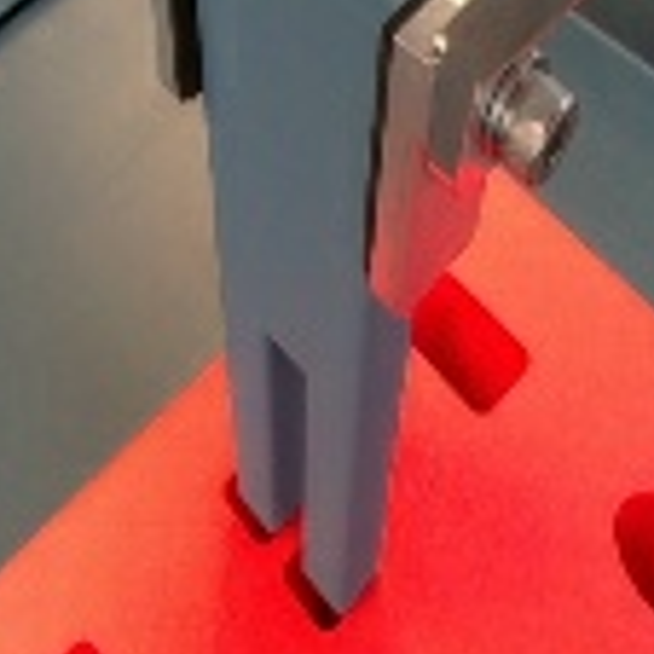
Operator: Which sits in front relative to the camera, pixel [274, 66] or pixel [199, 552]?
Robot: Pixel [274, 66]
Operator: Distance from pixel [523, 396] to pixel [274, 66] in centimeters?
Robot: 15.2 centimeters
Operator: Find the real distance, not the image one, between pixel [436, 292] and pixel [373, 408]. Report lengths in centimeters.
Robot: 12.3 centimeters
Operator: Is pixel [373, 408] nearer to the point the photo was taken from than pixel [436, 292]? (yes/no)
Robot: Yes
